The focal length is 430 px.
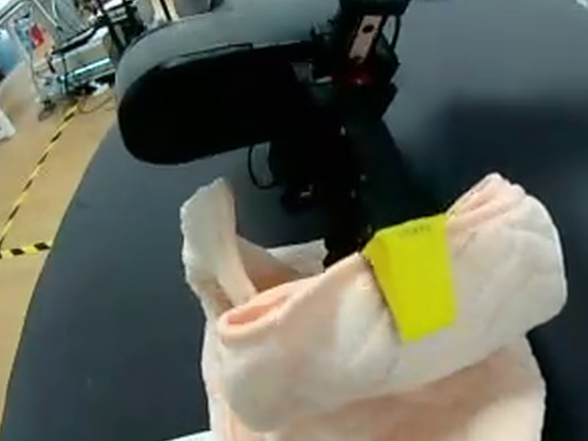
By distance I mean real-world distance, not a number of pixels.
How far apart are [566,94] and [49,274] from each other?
55.1 centimetres

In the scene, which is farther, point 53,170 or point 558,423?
point 53,170

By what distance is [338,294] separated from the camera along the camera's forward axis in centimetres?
13.7

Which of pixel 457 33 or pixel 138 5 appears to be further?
pixel 138 5

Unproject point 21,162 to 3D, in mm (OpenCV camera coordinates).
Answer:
(-1453, -374, 1942)

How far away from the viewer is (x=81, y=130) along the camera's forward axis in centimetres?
192.1

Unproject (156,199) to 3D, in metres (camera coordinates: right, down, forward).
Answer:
(-0.127, -0.023, 0.384)

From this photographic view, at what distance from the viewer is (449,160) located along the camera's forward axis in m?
0.341

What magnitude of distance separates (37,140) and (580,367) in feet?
8.147

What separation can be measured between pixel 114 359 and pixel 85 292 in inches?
3.05

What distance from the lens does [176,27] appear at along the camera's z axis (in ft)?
0.492

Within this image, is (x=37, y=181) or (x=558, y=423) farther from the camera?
(x=37, y=181)

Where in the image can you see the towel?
[384, 413]

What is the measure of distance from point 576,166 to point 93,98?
232.2 centimetres

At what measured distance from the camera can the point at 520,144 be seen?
0.341m

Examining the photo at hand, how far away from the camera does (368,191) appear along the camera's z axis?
0.141 metres

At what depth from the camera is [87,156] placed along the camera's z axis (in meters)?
1.757

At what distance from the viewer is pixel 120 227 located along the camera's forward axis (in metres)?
0.373
